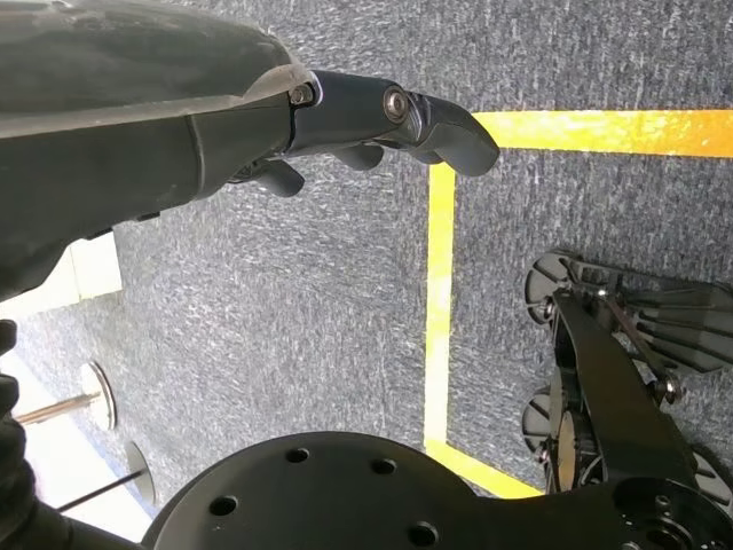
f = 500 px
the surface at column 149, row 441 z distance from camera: 181 centimetres.
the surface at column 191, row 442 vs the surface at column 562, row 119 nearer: The surface at column 562, row 119.
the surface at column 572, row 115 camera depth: 56 centimetres.
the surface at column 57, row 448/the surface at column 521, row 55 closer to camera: The surface at column 521, row 55.
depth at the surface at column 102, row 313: 188 centimetres.
